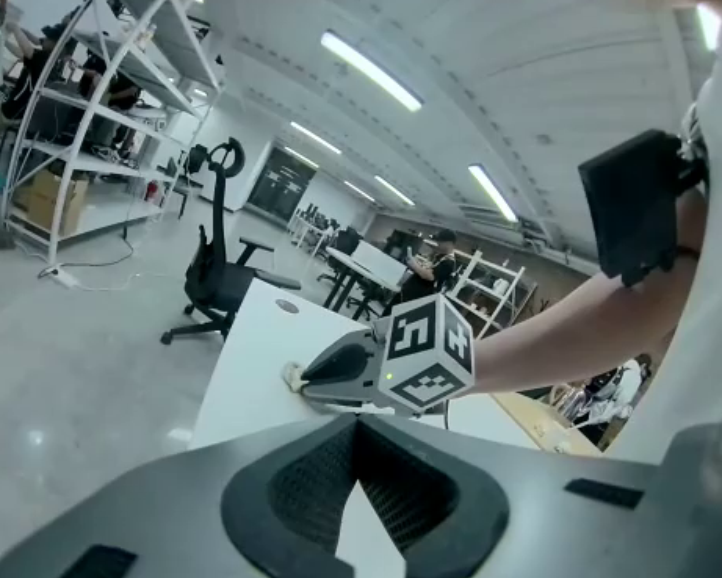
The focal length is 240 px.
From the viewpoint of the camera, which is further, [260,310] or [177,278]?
[177,278]

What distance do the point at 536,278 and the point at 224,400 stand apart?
4.696 meters

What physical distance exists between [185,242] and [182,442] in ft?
8.583

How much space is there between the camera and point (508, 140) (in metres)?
2.243

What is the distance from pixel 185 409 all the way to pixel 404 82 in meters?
3.541

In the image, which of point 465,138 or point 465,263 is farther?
point 465,263

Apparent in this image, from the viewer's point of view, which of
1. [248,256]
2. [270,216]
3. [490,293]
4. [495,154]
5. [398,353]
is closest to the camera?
[398,353]

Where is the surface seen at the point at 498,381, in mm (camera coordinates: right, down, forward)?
(149, 98, 225)

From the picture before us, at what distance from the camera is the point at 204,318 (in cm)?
149.8

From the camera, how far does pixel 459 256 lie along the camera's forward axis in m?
4.572

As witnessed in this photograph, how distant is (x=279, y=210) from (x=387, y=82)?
4466 millimetres

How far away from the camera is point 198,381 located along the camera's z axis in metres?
1.025

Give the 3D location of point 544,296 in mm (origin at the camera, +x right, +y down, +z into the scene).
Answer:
(3049, 104, 3414)

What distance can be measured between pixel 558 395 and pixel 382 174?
5.491 metres

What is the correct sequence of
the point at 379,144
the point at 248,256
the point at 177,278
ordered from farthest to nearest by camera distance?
1. the point at 379,144
2. the point at 177,278
3. the point at 248,256

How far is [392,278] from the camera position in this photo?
7.837ft

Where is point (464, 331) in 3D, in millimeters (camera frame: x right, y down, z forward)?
(101, 41, 219)

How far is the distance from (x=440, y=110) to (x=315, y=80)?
2.003 meters

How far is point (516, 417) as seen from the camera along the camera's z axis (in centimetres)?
67.3

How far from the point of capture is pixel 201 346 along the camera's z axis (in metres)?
1.245

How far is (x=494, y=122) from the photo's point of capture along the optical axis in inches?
83.98

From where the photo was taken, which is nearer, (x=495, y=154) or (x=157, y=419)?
(x=157, y=419)

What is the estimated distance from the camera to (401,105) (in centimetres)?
276.6
